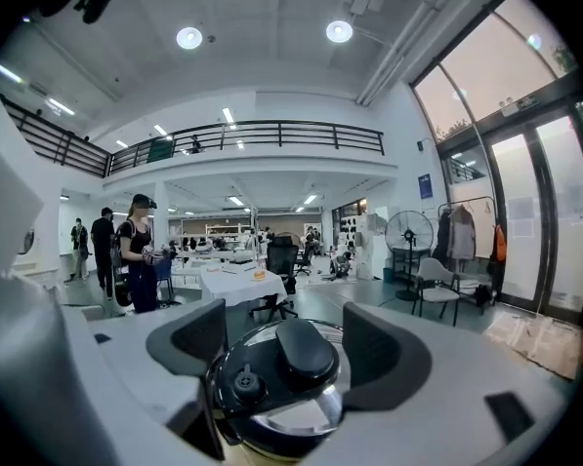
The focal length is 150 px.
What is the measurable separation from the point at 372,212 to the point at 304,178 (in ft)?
7.37

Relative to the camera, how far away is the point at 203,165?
2484 mm

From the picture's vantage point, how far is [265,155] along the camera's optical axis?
8.363ft

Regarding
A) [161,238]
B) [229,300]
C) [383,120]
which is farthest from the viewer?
[383,120]

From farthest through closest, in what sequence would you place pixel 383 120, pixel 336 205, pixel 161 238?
1. pixel 336 205
2. pixel 383 120
3. pixel 161 238

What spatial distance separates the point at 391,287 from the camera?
254.4cm

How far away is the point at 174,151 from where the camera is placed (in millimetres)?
2574

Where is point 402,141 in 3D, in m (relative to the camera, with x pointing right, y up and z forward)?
(2.536, 2.043, 2.561)

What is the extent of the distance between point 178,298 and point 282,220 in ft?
14.54

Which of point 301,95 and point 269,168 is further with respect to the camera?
point 301,95

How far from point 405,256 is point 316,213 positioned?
3.55 m

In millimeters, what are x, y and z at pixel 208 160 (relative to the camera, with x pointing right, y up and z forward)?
(-1606, 1420, 2441)

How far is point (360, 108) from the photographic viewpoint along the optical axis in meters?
3.18

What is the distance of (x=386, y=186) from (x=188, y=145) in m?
4.96

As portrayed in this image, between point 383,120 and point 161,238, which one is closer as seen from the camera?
point 161,238

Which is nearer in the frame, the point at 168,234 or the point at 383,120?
the point at 168,234

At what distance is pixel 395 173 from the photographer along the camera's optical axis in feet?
9.73

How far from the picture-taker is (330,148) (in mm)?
2701

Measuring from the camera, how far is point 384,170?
2932 mm

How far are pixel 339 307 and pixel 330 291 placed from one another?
0.66m

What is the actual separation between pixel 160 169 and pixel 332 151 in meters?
3.67

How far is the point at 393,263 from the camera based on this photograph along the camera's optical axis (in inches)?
111.89

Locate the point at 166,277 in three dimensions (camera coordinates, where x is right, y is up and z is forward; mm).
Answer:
(-2108, -766, 1967)
